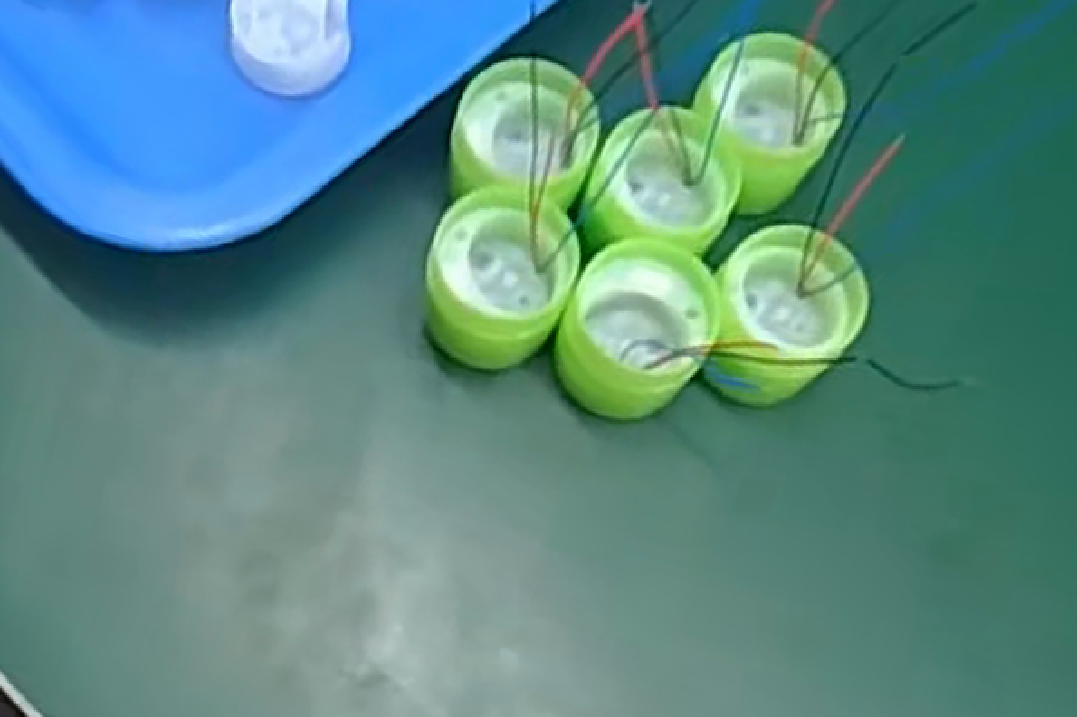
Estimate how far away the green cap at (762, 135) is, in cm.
29.9
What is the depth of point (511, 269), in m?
0.27
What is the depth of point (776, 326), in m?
0.28
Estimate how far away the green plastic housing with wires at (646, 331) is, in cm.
28.8
